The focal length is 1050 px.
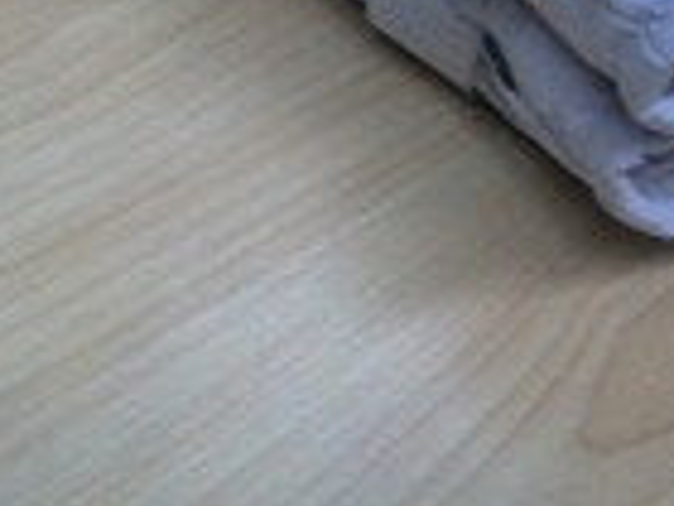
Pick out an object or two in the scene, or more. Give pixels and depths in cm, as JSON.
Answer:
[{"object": "table", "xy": [7, 349], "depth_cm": 15.5}]

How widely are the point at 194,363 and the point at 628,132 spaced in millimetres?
75

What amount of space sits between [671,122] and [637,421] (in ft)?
0.14

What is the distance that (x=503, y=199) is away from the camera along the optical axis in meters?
0.19

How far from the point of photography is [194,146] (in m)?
0.19

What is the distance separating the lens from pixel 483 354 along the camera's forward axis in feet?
0.54

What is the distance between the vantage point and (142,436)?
5.81 inches

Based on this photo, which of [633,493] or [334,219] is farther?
[334,219]

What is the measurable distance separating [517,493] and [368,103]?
8.6 centimetres

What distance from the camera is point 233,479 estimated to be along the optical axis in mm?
144

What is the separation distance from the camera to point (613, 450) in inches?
6.04

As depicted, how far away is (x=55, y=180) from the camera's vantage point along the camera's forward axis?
0.592 feet

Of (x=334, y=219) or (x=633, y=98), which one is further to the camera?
(x=334, y=219)

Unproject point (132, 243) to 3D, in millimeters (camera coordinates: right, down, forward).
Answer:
(-34, -2, 172)

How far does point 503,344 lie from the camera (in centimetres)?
16.5

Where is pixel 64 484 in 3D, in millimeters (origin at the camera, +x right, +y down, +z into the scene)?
(-37, 31, 141)

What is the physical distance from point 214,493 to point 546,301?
64mm
